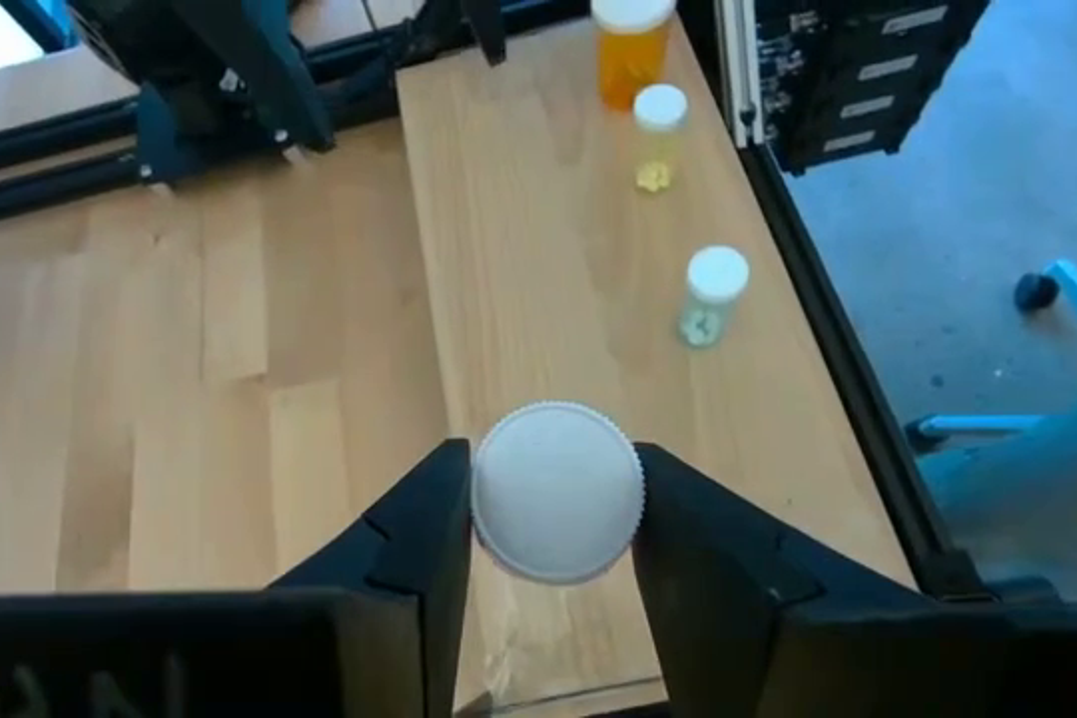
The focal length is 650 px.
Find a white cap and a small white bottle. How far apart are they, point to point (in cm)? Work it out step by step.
White cap: pixel (557, 491), depth ≈ 9.7 cm
Small white bottle: pixel (717, 268), depth ≈ 29.1 cm
Gap in the image plane ≈ 11.0 cm
Depth gap = 29.1 − 9.7 = 19.4 cm
Total distance = √(gap in the image plane² + depth gap²) = √(11.0² + 19.4²) = 22.3 cm
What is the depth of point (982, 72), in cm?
142.2
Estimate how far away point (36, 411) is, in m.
0.44
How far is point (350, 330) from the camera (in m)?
0.43
